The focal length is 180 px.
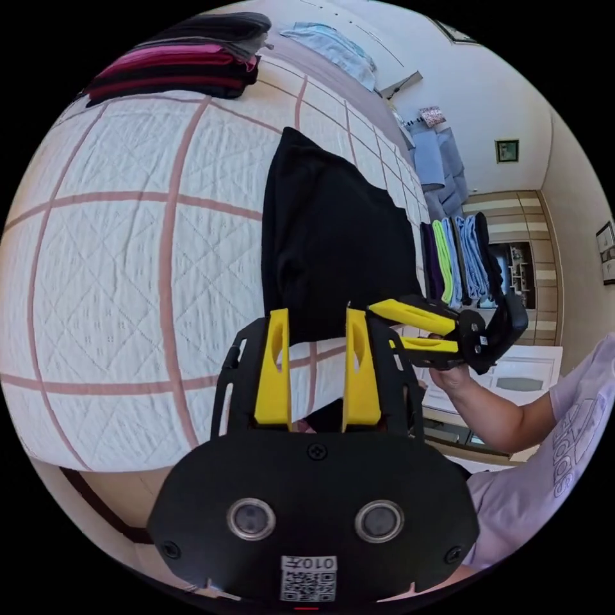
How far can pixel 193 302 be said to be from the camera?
0.14m

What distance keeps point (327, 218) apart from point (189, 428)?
1.055 feet

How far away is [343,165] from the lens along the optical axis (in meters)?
0.27

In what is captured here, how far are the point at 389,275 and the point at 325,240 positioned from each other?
19.5 cm

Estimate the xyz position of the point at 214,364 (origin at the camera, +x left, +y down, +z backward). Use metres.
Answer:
(0.093, 0.050, -0.156)

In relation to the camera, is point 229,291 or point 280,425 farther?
point 229,291

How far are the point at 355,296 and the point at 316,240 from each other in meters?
0.11

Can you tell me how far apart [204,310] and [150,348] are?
0.202 feet

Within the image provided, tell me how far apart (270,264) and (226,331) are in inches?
3.39

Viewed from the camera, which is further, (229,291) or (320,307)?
(320,307)

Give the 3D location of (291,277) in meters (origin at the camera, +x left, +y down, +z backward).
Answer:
(0.022, -0.043, -0.211)

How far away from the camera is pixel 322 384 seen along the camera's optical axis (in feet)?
0.86

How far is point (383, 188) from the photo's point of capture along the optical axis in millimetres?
411

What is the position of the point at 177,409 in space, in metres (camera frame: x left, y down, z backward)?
(0.127, 0.093, -0.130)

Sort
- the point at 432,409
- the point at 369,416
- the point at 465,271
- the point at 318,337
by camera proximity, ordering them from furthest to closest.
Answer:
the point at 432,409 → the point at 465,271 → the point at 318,337 → the point at 369,416

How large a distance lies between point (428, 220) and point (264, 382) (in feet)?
3.44

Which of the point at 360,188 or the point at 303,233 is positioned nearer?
the point at 303,233

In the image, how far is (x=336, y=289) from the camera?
26.1 cm

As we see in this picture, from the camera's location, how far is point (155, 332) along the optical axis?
0.12m

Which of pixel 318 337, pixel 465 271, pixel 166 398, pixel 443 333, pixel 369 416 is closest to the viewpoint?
pixel 369 416

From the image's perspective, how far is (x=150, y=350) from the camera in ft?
0.39

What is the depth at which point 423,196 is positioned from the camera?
0.74 metres

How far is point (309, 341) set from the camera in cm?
23.3
